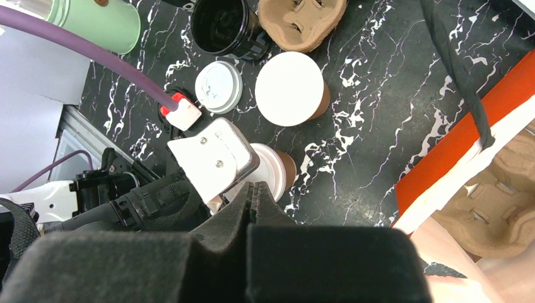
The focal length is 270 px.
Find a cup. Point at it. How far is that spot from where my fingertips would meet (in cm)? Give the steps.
Where the fingertips would meet: at (253, 186), depth ~ 14.9 cm
Cup: at (244, 45), depth ~ 36.8 cm
Ahead = object depth - fingertip depth = 36.8 - 14.9 = 21.9 cm
Right of the fingertips ~ -2.4 cm
Down from the fingertips ~ -16.4 cm
Distance = sqrt(ahead**2 + right**2 + down**2) = sqrt(21.9**2 + (-2.4)**2 + (-16.4)**2) = 27.5 cm
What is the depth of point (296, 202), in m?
0.432
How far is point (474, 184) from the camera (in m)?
0.321
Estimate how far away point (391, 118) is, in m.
0.365
